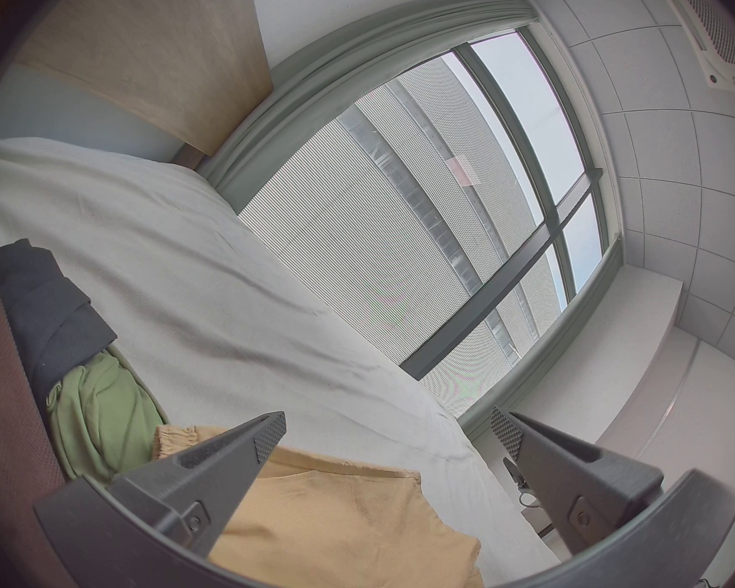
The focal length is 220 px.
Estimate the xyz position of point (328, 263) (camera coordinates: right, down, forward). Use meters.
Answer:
(-0.202, -0.158, 1.121)

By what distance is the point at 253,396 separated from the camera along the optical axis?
0.265 metres

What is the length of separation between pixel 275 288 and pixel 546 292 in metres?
2.002

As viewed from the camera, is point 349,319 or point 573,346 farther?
point 573,346

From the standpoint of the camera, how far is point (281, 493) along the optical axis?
0.564ft

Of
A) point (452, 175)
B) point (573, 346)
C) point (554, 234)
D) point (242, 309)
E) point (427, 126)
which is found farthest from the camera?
point (573, 346)

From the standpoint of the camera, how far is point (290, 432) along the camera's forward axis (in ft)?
0.869

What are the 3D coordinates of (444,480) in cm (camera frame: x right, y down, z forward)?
(20.4, 51.0, 46.3)

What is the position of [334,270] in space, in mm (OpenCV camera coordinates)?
(-172, -121, 1143)

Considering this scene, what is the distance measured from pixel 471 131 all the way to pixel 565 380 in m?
2.166

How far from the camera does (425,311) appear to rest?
4.547 feet

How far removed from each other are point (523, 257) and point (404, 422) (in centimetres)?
142.2

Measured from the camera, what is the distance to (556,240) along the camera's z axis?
143.7 cm

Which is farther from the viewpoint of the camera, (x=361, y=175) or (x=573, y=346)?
(x=573, y=346)

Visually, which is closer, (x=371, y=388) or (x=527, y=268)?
(x=371, y=388)

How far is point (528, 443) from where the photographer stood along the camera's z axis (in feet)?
0.184

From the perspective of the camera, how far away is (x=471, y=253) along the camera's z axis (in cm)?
133.9

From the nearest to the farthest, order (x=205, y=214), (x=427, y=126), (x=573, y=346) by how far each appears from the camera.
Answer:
(x=205, y=214) < (x=427, y=126) < (x=573, y=346)

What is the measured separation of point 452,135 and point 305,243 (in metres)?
1.029

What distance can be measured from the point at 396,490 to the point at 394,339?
1.091 metres

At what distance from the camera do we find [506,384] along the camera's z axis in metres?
1.516

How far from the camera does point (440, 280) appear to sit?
52.68 inches

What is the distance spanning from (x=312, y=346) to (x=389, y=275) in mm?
773
